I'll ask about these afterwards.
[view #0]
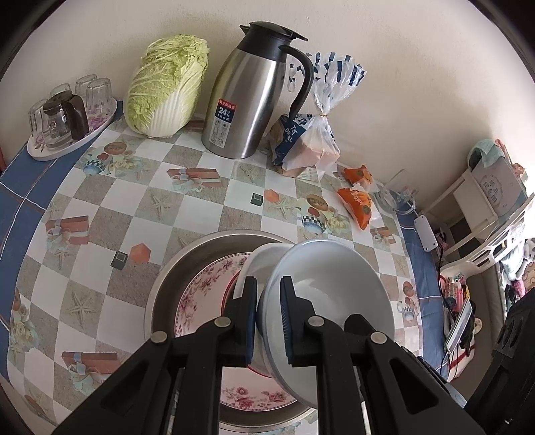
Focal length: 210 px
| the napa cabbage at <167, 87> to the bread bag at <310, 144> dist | 26.4 cm. |
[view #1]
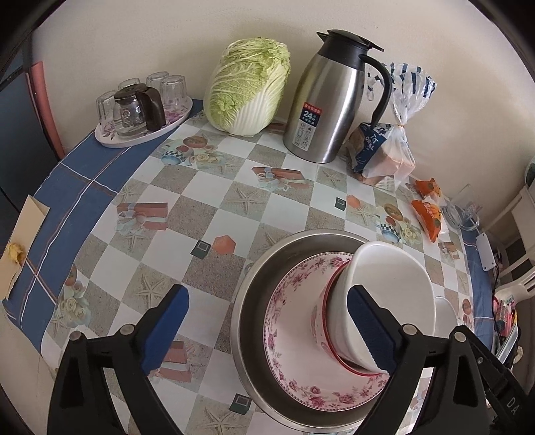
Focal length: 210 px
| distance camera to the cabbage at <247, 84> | 27.1 cm. |
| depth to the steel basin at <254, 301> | 17.9 cm. |
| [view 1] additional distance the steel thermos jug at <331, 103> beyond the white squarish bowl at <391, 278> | 12.3 cm. |
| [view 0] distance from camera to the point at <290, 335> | 7.5 cm. |
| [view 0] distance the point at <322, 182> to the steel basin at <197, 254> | 34.0 cm. |
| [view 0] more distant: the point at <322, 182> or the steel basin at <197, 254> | The point at <322, 182>. |
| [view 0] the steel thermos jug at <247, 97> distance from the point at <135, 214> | 25.4 cm. |
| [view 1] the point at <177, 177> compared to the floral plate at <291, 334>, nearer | The floral plate at <291, 334>. |
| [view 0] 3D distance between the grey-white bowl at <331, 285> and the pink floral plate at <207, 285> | 12.7 cm. |
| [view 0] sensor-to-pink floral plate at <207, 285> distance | 20.8 cm. |
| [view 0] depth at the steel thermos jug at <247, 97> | 28.7 cm. |
